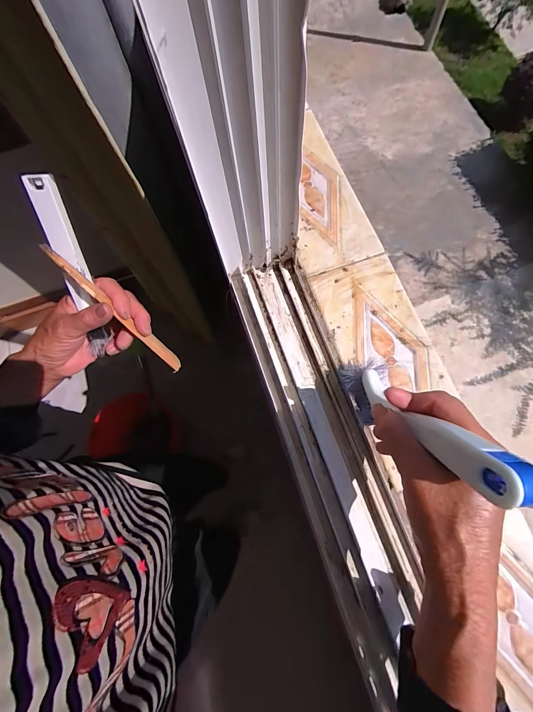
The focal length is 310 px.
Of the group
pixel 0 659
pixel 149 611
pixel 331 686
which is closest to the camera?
pixel 0 659

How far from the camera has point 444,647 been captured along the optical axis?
16.3cm

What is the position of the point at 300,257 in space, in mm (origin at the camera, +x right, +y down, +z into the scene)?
(39, -113, 357)

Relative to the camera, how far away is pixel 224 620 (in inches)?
46.62

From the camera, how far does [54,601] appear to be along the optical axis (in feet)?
0.59

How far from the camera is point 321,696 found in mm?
952

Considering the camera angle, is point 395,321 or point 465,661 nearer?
point 465,661

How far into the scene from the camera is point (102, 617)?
203mm

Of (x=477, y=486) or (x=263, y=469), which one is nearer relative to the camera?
(x=477, y=486)

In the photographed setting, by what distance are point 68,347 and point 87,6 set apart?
47.0 cm

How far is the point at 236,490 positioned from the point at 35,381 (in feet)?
3.55

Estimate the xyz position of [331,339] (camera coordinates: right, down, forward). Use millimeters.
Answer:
(70, -17, 331)

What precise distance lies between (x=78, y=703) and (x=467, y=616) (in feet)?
0.72

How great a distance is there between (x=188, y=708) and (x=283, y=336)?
131.2 cm

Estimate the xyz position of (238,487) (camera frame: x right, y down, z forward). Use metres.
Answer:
(-0.112, 0.533, 1.261)

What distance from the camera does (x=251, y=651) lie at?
42.88 inches

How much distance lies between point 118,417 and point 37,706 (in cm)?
97.9

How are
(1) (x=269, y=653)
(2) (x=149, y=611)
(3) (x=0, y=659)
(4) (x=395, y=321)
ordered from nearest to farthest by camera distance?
(3) (x=0, y=659), (2) (x=149, y=611), (4) (x=395, y=321), (1) (x=269, y=653)

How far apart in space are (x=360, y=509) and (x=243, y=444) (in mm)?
1040

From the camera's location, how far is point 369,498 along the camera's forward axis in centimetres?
29.0

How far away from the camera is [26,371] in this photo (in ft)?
0.99

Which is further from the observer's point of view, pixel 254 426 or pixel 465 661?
pixel 254 426

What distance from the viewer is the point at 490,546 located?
16.9cm
